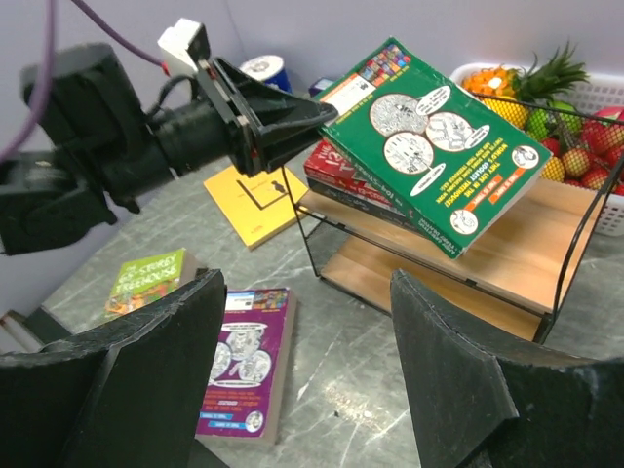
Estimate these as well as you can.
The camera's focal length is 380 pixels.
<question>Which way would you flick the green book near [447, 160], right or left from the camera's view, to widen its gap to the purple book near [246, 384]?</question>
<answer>Right.</answer>
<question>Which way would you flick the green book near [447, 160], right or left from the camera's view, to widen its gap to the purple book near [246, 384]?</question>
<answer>Right.</answer>
